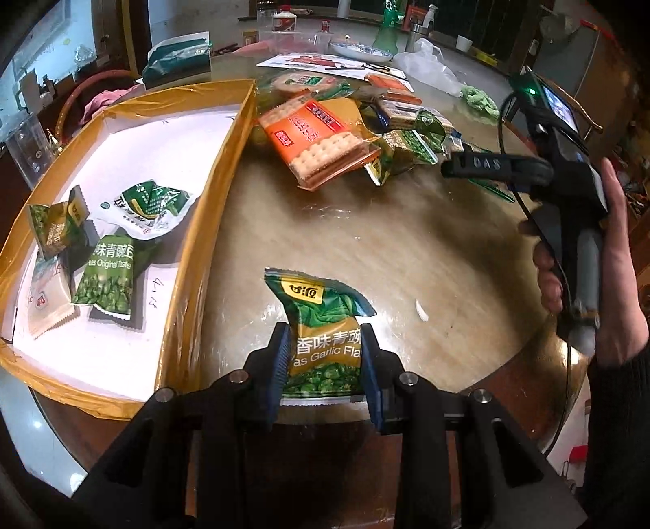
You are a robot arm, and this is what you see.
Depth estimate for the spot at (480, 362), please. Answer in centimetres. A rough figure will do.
Somewhere near 16 centimetres.
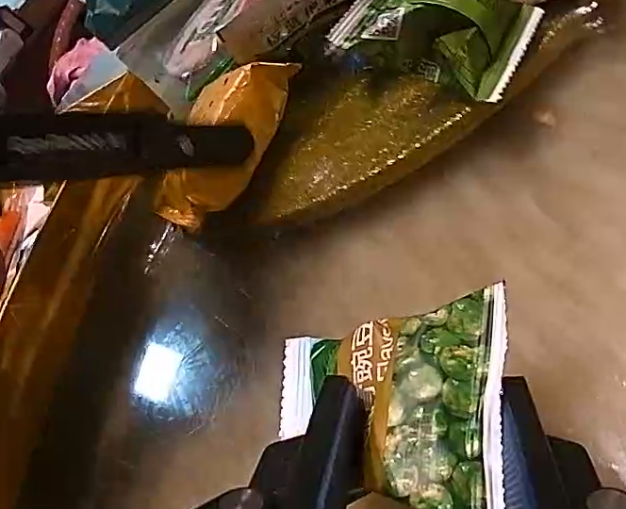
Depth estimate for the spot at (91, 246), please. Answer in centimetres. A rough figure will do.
Somewhere near 29 centimetres.
